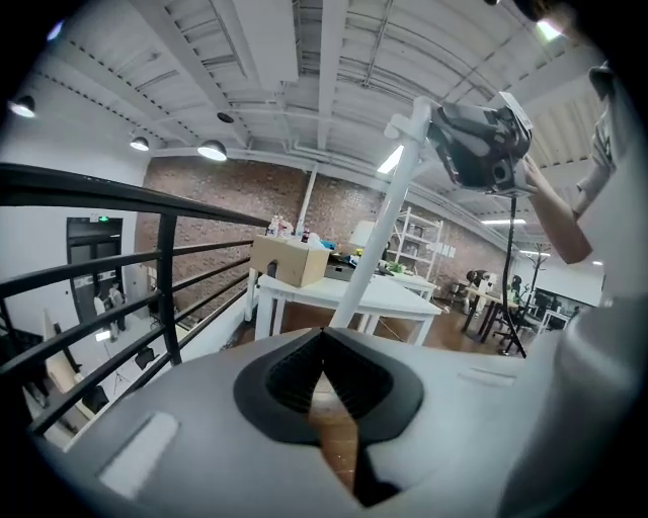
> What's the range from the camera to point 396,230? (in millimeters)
3268
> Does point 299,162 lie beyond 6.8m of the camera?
No.
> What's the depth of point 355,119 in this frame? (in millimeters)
2021
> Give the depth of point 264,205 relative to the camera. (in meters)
3.332
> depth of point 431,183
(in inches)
126.3
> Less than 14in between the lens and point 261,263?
No.
